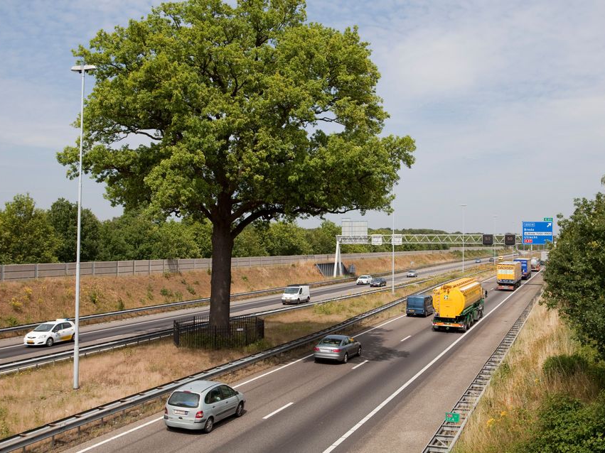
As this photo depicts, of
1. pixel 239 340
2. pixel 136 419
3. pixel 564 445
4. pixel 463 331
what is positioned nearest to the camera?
pixel 564 445

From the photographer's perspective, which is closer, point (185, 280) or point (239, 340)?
point (239, 340)

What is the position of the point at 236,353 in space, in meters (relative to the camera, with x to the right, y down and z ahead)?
(-3.61, 6.97, 27.70)

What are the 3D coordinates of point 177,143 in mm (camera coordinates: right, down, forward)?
(-6000, -3978, 24428)

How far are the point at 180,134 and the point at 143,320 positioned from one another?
24.7 meters

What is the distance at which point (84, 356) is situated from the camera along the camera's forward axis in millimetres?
27432

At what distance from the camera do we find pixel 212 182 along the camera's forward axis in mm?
26341

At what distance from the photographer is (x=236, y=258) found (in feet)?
249

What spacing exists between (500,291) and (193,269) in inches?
1668

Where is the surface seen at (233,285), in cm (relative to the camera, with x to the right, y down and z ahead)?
(-955, 823, 7032)

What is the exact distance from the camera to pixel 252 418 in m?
18.4

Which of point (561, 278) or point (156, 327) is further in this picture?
point (156, 327)

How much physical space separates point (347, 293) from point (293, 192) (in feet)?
138

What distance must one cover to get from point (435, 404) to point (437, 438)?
5146mm

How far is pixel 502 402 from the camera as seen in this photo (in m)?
18.3

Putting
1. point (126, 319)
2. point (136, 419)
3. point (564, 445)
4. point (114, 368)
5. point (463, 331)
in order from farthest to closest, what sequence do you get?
point (126, 319) > point (463, 331) > point (114, 368) > point (136, 419) > point (564, 445)

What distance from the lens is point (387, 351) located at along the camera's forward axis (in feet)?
101

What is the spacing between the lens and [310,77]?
2617 centimetres

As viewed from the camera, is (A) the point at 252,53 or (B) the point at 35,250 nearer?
(A) the point at 252,53

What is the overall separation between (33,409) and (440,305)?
2783 centimetres

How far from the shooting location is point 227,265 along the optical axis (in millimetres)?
29034

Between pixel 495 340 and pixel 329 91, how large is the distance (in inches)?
811

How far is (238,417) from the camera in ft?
61.1
